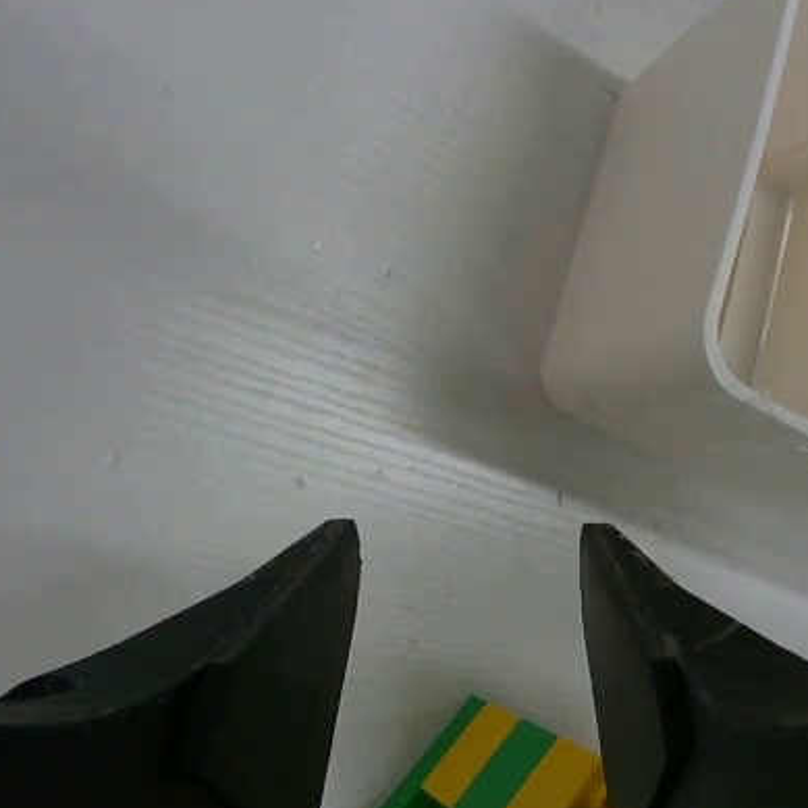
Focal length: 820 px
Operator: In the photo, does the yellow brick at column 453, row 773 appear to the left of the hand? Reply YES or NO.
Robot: YES
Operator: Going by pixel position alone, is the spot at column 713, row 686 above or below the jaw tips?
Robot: below
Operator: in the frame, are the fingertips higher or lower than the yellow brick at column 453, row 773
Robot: higher
